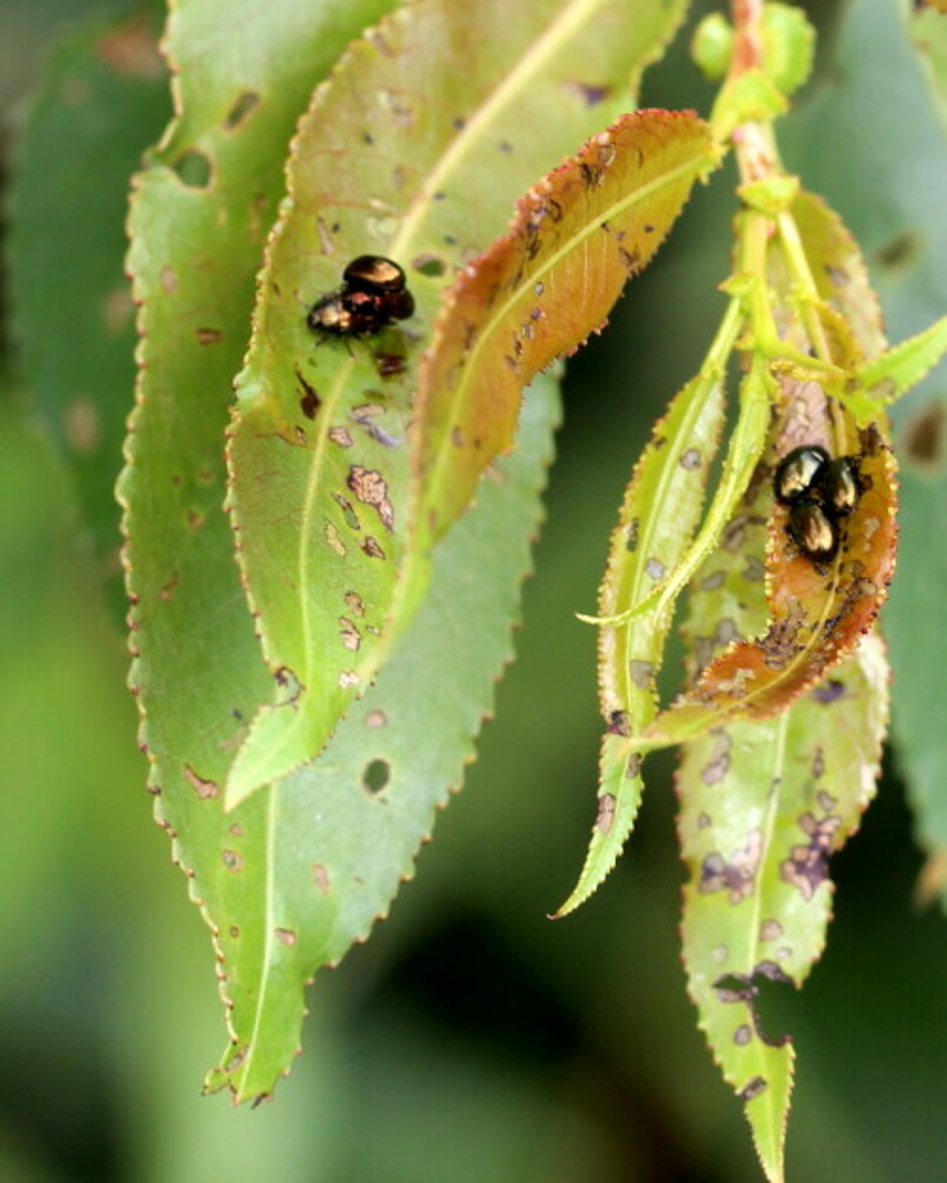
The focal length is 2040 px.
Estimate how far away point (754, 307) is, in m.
0.133
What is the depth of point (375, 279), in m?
0.135
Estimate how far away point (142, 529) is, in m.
0.136
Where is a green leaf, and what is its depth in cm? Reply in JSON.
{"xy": [393, 748], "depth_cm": 14.4}
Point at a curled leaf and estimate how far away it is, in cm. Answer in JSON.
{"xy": [625, 583], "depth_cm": 12.8}
